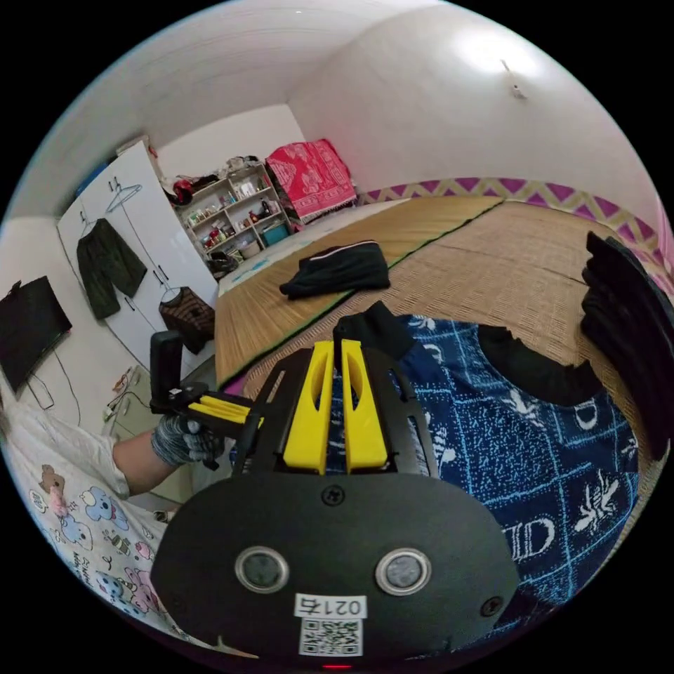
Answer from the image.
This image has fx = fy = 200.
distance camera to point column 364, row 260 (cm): 58
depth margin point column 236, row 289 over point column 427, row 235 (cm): 39
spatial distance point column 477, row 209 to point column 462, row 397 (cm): 123
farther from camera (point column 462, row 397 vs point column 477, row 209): point column 477, row 209
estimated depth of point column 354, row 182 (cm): 213
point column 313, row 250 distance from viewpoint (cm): 109
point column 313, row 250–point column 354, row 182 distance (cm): 192
